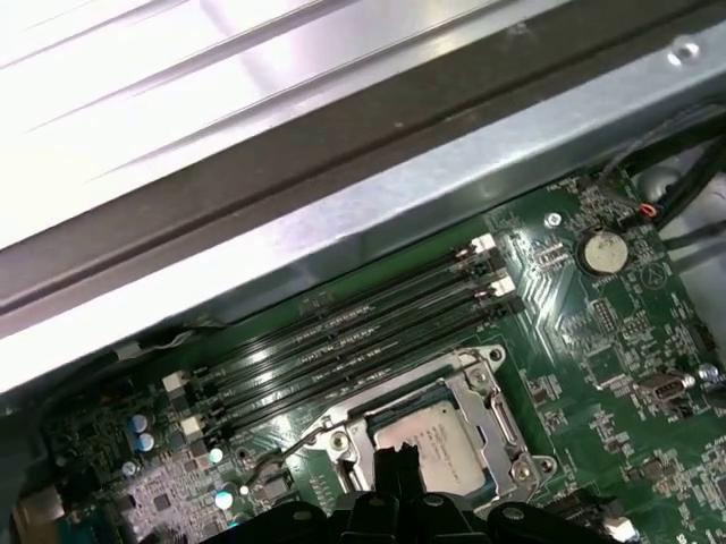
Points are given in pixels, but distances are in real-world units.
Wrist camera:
dist the point at <77, 85> to the point at <672, 382> = 12.7 inches
depth reading for the point at <270, 316> = 8.3 inches
the point at <630, 374> depth value = 8.2 inches
the point at <687, 295> z-depth = 8.3 inches
farther-by the point at <77, 85> vs the point at <672, 382> = 1.4 inches
dist the point at <687, 295> to the point at <270, 316> = 7.8 inches
camera range to the point at <616, 179> = 8.5 inches
point-to-point distance the point at <616, 179>–the point at <69, 76> = 11.1 inches
